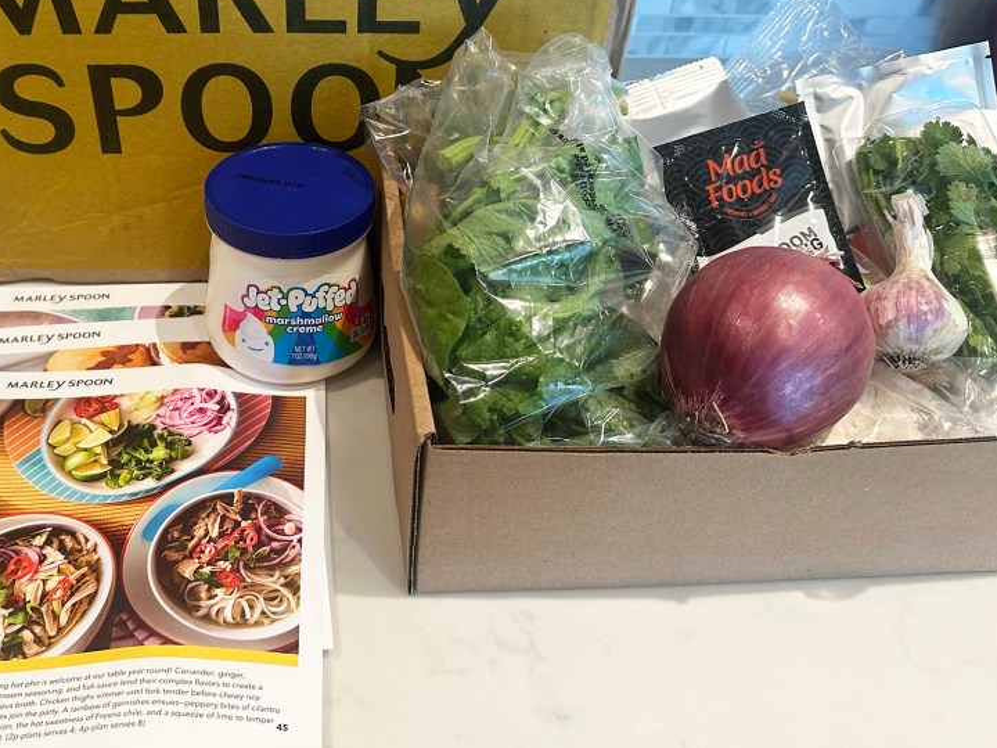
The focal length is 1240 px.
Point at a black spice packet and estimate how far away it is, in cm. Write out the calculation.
Pixel: (756, 189)
Edges: (657, 146), (842, 226)
Size in the image = sqrt((842 - 657)**2 + (226 - 146)**2) = 202 px
True size ~ 9.5 cm
Distance = focal length * true size / size in the image = 1240 * 9.5 / 202 = 58.3 cm
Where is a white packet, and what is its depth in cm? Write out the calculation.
Pixel: (889, 99)
Edges: (816, 136), (989, 74)
Size in the image = sqrt((989 - 816)**2 + (136 - 74)**2) = 184 px
True size ~ 9.1 cm
Distance = focal length * true size / size in the image = 1240 * 9.1 / 184 = 61.3 cm
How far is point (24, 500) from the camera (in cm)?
56.1
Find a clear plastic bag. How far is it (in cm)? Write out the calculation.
Pixel: (537, 251)
Edges: (521, 57), (558, 441)
Size in the image = sqrt((558 - 521)**2 + (441 - 57)**2) = 386 px
True size ~ 16.5 cm
Distance = focal length * true size / size in the image = 1240 * 16.5 / 386 = 53.0 cm
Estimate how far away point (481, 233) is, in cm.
52.4
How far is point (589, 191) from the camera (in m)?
0.545
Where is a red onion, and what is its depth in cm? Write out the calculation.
Pixel: (765, 348)
Edges: (669, 396), (861, 299)
Size in the image = sqrt((861 - 669)**2 + (396 - 299)**2) = 215 px
True size ~ 8.6 cm
Distance = focal length * true size / size in the image = 1240 * 8.6 / 215 = 49.6 cm
